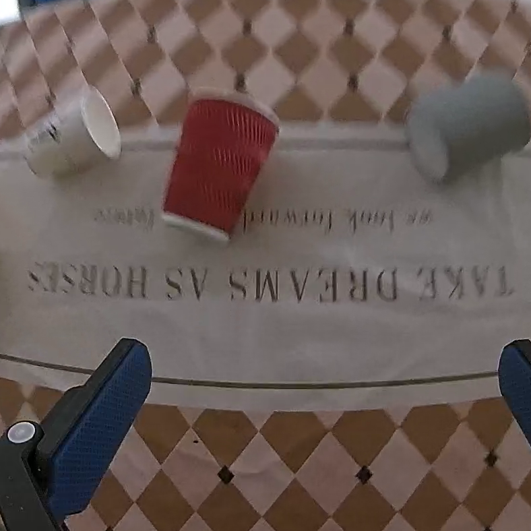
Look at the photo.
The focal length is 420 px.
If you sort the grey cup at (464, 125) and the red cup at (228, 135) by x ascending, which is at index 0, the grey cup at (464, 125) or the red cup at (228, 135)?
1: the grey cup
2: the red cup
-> 2
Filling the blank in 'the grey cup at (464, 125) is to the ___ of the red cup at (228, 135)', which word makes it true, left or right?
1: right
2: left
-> 1
